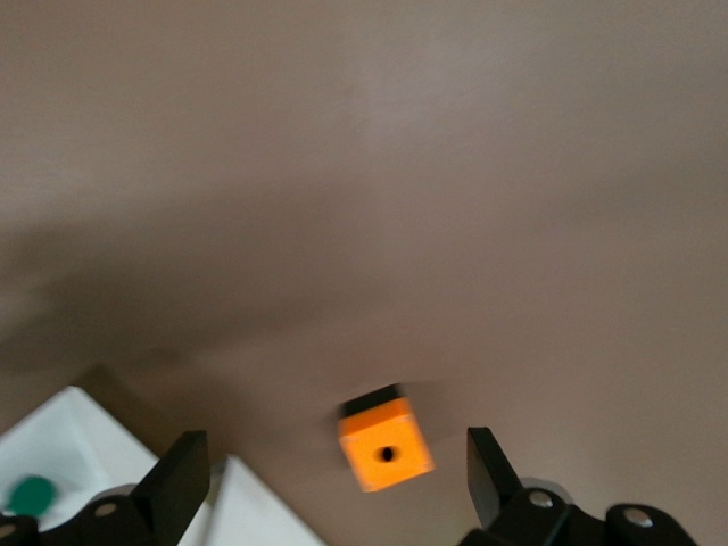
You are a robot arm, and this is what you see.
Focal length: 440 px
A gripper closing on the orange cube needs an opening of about 8.1 centimetres.
